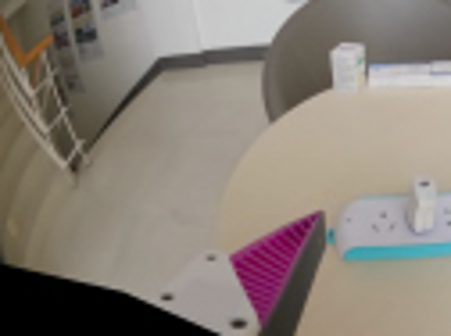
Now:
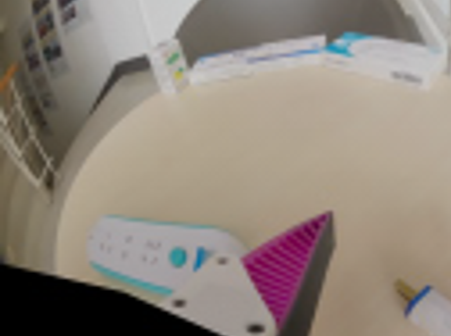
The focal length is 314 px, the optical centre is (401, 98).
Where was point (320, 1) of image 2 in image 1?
[419, 27]
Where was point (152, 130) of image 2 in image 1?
[351, 123]
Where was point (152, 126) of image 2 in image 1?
[348, 120]
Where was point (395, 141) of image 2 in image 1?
out of view
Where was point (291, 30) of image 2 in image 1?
[392, 50]
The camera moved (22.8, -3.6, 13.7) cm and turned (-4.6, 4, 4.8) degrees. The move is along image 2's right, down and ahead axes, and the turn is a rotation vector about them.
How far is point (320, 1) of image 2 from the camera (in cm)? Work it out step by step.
Match in image 1: (419, 27)
Lens distortion: too large to triangulate
Depth by eye ≈ 97.0 cm
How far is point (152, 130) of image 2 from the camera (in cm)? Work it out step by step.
Match in image 1: (351, 123)
Lens distortion: too large to triangulate
Depth by eye ≈ 31.5 cm
